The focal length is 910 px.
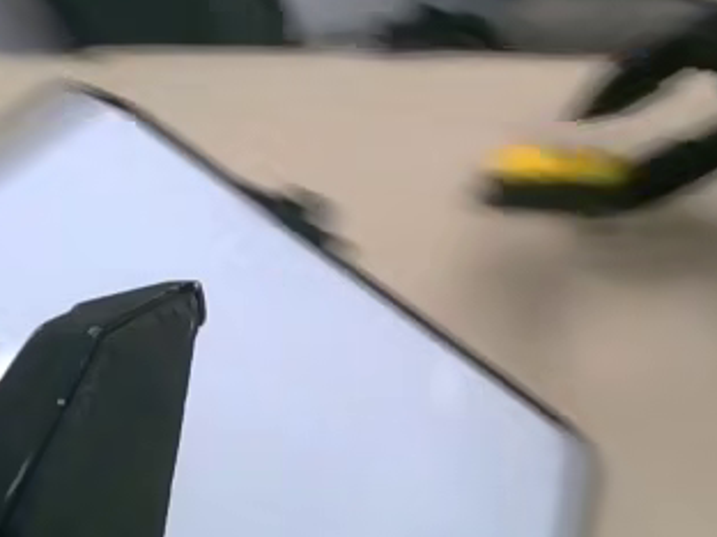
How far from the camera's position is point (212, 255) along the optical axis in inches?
11.50

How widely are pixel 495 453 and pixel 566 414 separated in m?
0.05

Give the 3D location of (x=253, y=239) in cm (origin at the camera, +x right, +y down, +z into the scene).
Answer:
(-3.5, -1.0, 30.7)

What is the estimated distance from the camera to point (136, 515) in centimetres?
8.3

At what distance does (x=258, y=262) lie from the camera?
11.85 inches

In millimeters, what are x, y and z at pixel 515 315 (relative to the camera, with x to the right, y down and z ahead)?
(69, 21, 395)

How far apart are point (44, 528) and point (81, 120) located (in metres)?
0.26

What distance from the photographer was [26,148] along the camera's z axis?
0.28 metres

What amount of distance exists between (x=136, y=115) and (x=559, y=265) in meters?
0.21

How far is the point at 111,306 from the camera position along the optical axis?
0.09 meters

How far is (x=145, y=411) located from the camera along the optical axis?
87 millimetres

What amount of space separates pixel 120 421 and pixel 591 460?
10.40 inches

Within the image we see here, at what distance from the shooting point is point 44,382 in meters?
0.07

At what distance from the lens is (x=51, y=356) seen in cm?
7.5

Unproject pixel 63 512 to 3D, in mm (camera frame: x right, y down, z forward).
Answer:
(-21, 18, 68)

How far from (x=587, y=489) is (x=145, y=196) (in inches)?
6.97

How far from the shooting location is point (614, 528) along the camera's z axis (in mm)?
288
